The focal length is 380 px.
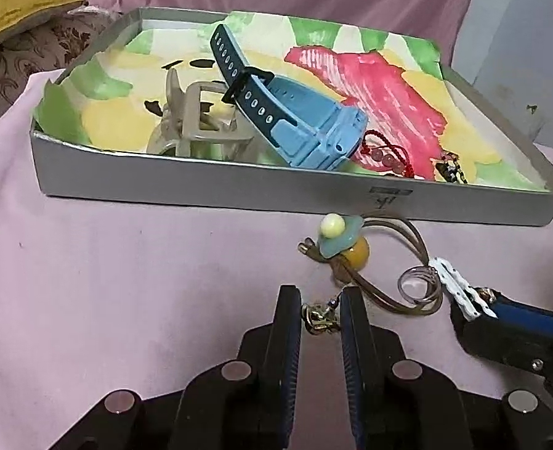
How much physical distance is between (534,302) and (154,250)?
211 millimetres

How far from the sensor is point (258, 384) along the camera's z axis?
8.0 cm

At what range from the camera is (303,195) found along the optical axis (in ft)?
0.60

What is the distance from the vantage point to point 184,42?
12.72 inches

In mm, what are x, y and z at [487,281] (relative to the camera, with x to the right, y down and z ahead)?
(118, 34, 190)

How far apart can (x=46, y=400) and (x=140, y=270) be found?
0.07 meters

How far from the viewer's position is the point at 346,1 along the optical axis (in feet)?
3.66

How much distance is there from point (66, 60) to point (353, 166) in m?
0.67

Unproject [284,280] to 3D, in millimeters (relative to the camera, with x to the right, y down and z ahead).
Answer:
(3, 25, 166)

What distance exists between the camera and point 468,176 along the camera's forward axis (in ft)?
0.86

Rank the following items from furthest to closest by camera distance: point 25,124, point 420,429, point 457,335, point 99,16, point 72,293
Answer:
point 99,16
point 25,124
point 457,335
point 72,293
point 420,429

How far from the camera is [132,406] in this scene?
6.9 cm

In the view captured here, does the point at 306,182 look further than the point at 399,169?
No

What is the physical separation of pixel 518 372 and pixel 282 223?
0.467 ft

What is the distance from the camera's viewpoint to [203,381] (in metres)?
0.08

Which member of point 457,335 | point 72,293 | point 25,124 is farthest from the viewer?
point 25,124

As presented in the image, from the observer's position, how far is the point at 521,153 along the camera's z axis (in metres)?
0.28

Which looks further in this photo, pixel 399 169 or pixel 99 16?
pixel 99 16

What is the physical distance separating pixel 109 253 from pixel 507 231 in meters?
0.24

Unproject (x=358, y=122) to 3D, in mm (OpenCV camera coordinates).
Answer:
(43, -54, 193)

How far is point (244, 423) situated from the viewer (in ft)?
0.23

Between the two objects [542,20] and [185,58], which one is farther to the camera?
[542,20]

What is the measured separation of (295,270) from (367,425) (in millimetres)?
106
